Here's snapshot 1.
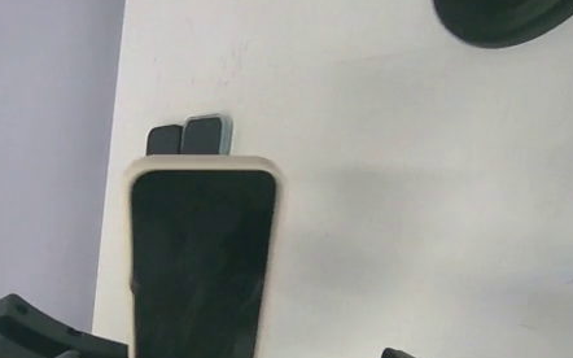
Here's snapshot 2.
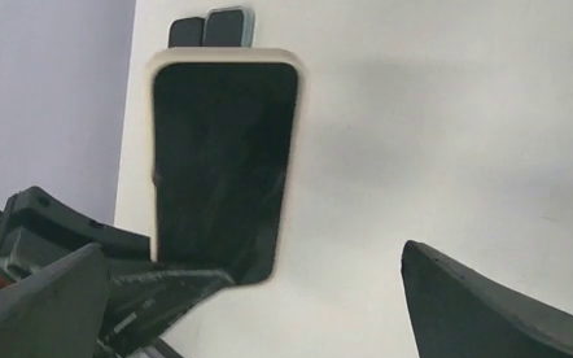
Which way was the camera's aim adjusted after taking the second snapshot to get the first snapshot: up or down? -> up
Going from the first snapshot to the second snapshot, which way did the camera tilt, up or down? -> down
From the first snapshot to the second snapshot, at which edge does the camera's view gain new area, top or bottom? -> bottom
